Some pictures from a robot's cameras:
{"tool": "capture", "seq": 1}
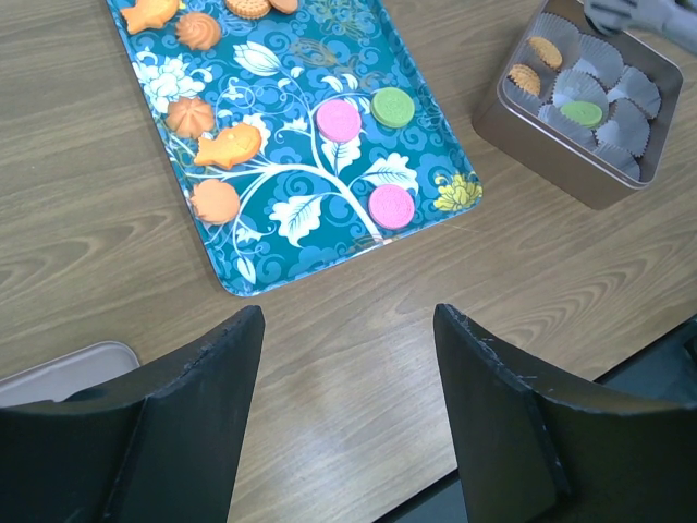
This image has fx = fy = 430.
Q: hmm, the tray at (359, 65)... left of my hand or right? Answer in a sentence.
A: In the photo, the tray at (359, 65) is found to the right of the gripper.
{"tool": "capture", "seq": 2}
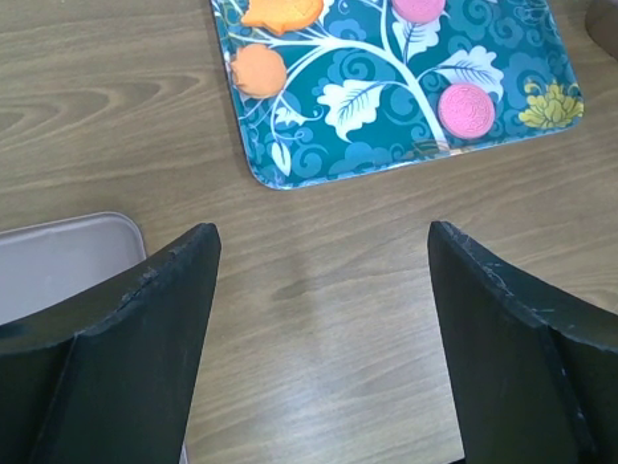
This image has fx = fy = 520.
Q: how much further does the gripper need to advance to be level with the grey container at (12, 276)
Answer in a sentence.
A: Ignoring sideways offset, the grey container at (12, 276) is ahead of the fingertips along the approach axis by 7.2 cm.
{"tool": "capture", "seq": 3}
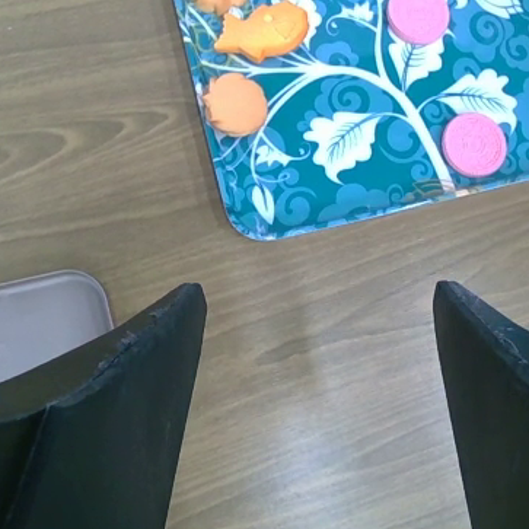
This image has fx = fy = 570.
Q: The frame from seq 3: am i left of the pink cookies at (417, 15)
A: yes
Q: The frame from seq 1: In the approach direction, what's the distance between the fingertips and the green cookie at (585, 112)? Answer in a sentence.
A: Along the tool axis, the green cookie at (585, 112) sits beyond the tool tip by 34.3 cm.
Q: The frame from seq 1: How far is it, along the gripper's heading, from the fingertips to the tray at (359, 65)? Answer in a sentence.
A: The forward offset of the tray at (359, 65) from the gripper's fingertips along the gripper's pointing direction is 36.1 cm.
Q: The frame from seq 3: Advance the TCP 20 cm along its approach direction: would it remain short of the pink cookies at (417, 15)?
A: yes
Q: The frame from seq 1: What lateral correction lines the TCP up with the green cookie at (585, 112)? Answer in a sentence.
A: Taken left-right from the claw, the green cookie at (585, 112) is located 26.1 cm to the right.
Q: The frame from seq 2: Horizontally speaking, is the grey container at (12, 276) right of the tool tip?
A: no
